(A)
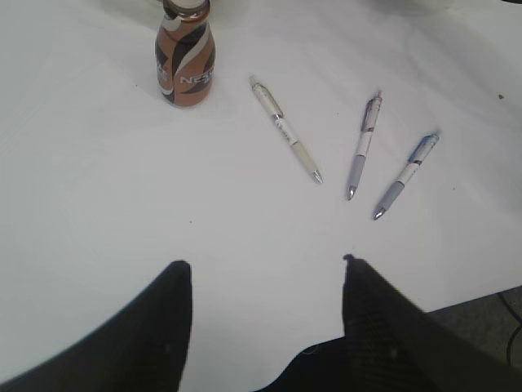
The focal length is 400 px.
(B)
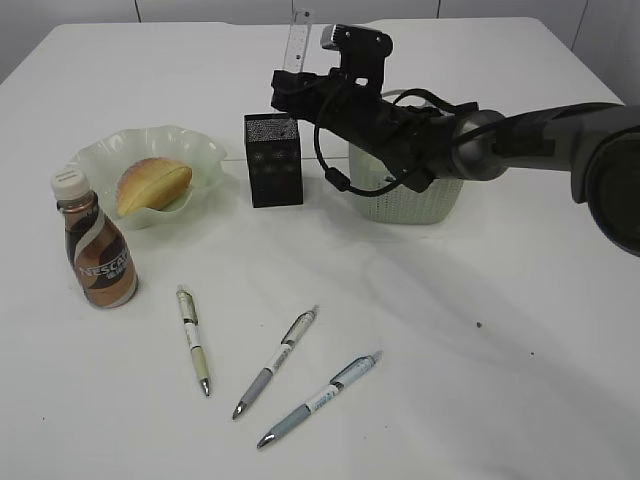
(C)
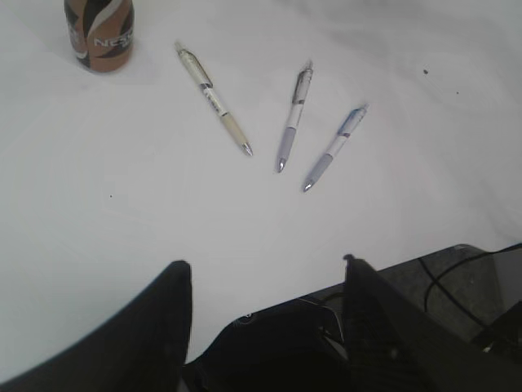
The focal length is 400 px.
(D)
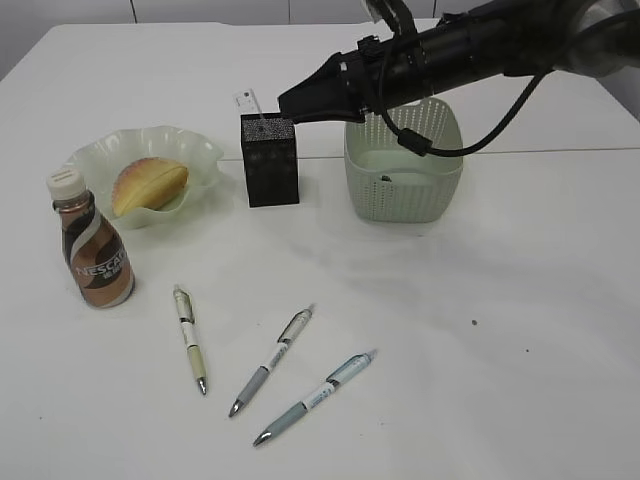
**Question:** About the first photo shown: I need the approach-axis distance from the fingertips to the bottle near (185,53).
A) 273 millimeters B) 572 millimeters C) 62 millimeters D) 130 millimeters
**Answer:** A) 273 millimeters

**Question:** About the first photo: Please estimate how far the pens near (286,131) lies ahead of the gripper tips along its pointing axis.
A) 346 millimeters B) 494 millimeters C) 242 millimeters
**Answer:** A) 346 millimeters

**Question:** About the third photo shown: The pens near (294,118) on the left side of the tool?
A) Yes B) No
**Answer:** B) No

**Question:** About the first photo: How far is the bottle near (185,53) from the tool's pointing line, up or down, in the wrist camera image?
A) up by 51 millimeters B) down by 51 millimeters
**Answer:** A) up by 51 millimeters

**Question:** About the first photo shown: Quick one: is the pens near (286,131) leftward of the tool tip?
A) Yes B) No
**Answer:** B) No

